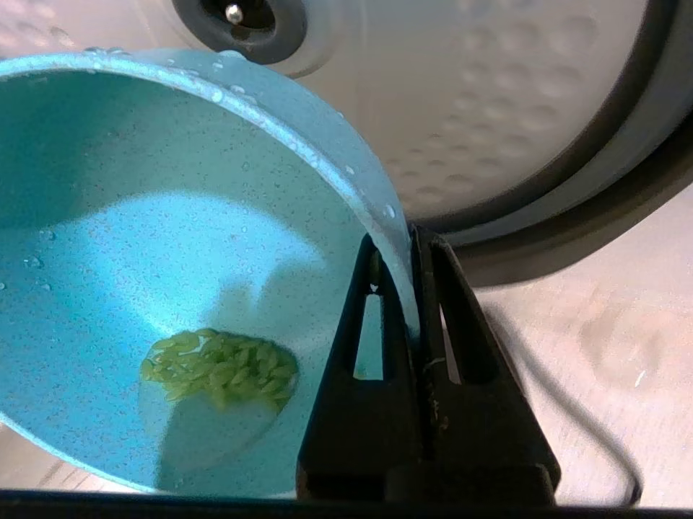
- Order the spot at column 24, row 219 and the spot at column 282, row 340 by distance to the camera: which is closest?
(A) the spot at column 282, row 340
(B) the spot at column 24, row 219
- B
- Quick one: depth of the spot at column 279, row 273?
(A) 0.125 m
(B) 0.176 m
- B
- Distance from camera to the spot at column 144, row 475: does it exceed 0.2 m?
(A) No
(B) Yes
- A
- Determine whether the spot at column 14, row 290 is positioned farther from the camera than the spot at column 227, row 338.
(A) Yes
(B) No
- B
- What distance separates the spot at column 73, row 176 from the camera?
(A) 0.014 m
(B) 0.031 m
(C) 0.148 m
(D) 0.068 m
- C
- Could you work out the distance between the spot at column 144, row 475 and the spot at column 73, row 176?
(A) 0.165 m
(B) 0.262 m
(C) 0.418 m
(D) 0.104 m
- D
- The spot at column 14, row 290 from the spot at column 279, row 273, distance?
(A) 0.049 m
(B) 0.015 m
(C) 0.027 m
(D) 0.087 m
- D
